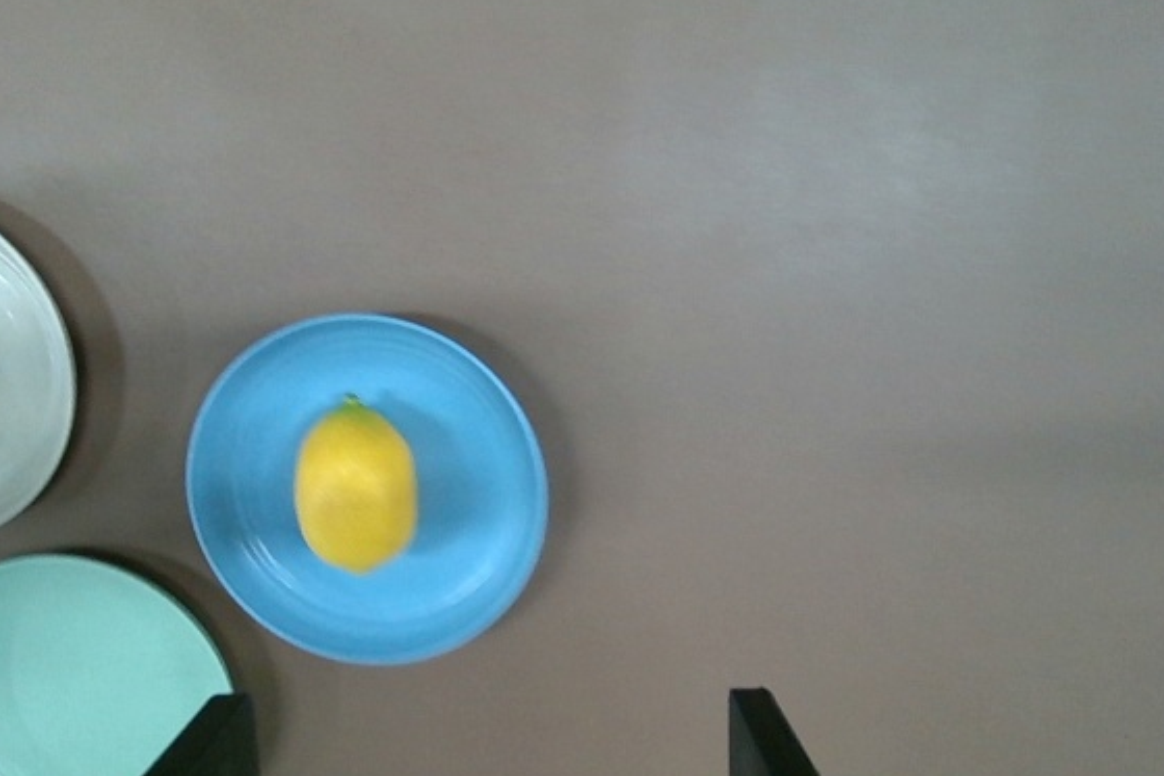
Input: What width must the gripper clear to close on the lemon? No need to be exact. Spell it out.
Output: seven centimetres
